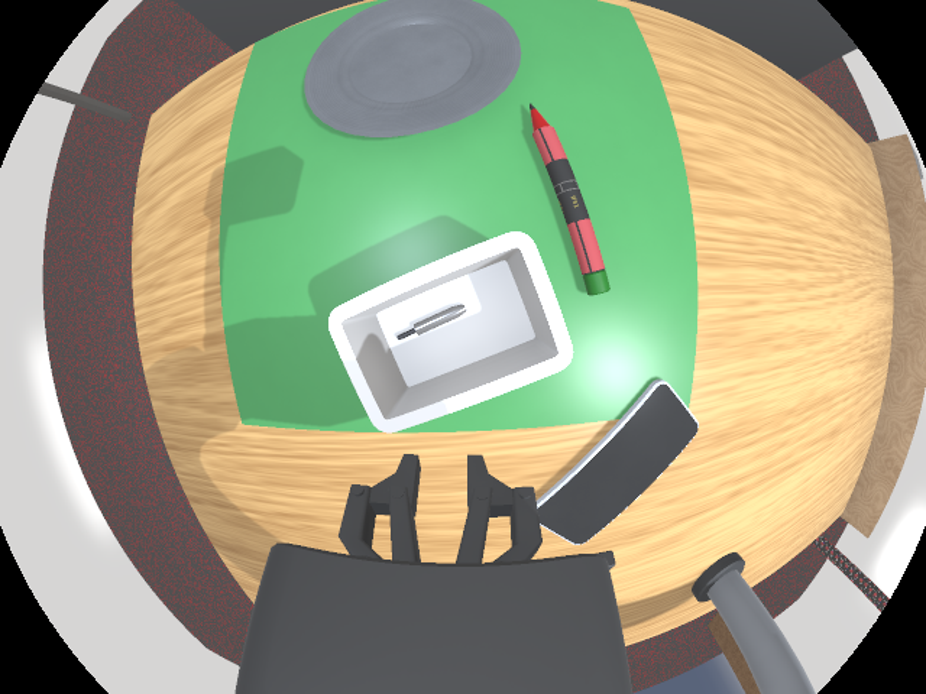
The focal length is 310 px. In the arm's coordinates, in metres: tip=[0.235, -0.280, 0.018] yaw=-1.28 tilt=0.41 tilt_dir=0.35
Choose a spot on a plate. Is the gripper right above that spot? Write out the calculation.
Plate: pixel (411, 67)
Going straight down, the gripper lands at: (456, 390)
Offset right in the picture ≈ -0.030 m
Offset up in the picture ≈ 0.251 m
Picture right, in the arm's axes = (cos(yaw), sin(yaw)) = (cos(-1.28), sin(-1.28)) = (0.287, -0.958)
Picture up, in the arm's axes = (-sin(yaw), cos(yaw)) = (0.958, 0.287)
Move = offset right × picture right + offset up × picture up = -0.030 × (0.287, -0.958) + 0.251 × (0.958, 0.287) = (0.232, 0.101) m
Goal = tip + move = (0.235, -0.280) + (0.232, 0.101) = (0.467, -0.179) m
Distance to move = √(0.232² + 0.101²) = 0.253 m
Lined up (within 0.02 m)? 0.253 ≥ 0.02, so no
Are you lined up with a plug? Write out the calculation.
Plug: pixel (434, 321)
Going straight down, the gripper lands at: (456, 390)
Offset right in the picture ≈ -0.012 m
Offset up in the picture ≈ 0.050 m
Picture right, in the arm's axes = (cos(yaw), sin(yaw)) = (cos(-1.28), sin(-1.28)) = (0.287, -0.958)
Picture up, in the arm's axes = (-sin(yaw), cos(yaw)) = (0.958, 0.287)
Move = offset right × picture right + offset up × picture up = -0.012 × (0.287, -0.958) + 0.050 × (0.958, 0.287) = (0.044, 0.026) m
Goal = tip + move = (0.235, -0.280) + (0.044, 0.026) = (0.279, -0.254) m
Distance to move = √(0.044² + 0.026²) = 0.051 m
Lined up (within 0.02 m)? 0.051 ≥ 0.02, so no
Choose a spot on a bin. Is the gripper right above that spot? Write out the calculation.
Bin: pixel (455, 340)
Going straight down, the gripper lands at: (456, 390)
Offset right in the picture ≈ 0.000 m
Offset up in the picture ≈ 0.035 m
Picture right, in the arm's axes = (cos(yaw), sin(yaw)) = (cos(-1.28), sin(-1.28)) = (0.287, -0.958)
Picture up, in the arm's axes = (-sin(yaw), cos(yaw)) = (0.958, 0.287)
Move = offset right × picture right + offset up × picture up = 0.000 × (0.287, -0.958) + 0.035 × (0.958, 0.287) = (0.034, 0.010) m
Goal = tip + move = (0.235, -0.280) + (0.034, 0.010) = (0.269, -0.270) m
Distance to move = √(0.034² + 0.010²) = 0.035 m
Lined up (within 0.02 m)? 0.035 ≥ 0.02, so no
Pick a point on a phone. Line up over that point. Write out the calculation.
Phone: pixel (619, 466)
Going straight down, the gripper lands at: (456, 390)
Offset right in the picture ≈ 0.129 m
Offset up in the picture ≈ -0.066 m
Picture right, in the arm's axes = (cos(yaw), sin(yaw)) = (cos(-1.28), sin(-1.28)) = (0.287, -0.958)
Picture up, in the arm's axes = (-sin(yaw), cos(yaw)) = (0.958, 0.287)
Move = offset right × picture right + offset up × picture up = 0.129 × (0.287, -0.958) + (-0.066) × (0.958, 0.287) = (-0.026, -0.143) m
Goal = tip + move = (0.235, -0.280) + (-0.026, -0.143) = (0.209, -0.423) m
Distance to move = √((-0.026)² + (-0.143)²) = 0.145 m
Lined up before the move (within 0.02 m)? 0.145 ≥ 0.02, so no
